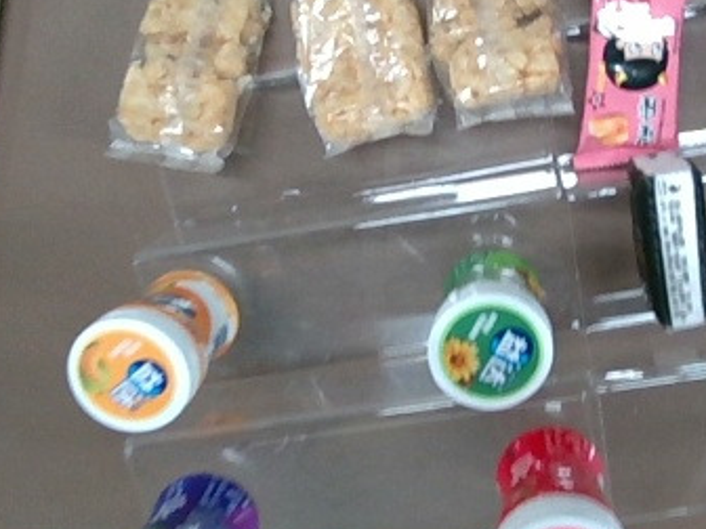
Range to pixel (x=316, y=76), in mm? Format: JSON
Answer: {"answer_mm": 463}
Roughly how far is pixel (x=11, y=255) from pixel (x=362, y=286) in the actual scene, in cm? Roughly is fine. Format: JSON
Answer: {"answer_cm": 23}
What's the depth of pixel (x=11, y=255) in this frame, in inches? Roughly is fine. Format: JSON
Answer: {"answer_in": 22}
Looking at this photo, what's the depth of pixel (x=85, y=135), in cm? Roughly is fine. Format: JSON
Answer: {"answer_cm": 53}
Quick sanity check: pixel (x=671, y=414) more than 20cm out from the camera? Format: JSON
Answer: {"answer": true}
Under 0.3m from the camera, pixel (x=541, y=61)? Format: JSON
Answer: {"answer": false}
